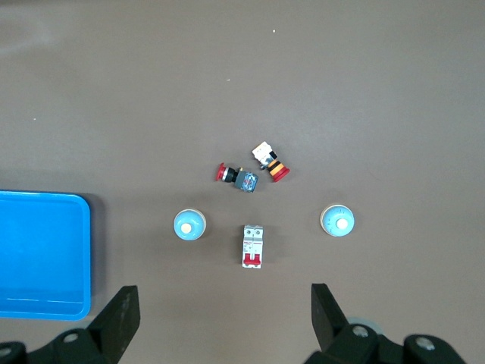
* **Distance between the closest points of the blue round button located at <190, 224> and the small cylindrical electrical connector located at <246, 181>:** 0.072m
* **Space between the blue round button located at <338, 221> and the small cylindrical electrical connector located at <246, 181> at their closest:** 0.142m
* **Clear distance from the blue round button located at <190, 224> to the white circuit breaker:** 0.078m
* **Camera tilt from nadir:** 5°
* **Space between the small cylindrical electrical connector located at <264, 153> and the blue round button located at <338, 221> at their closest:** 0.106m
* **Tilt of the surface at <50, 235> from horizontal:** 1°
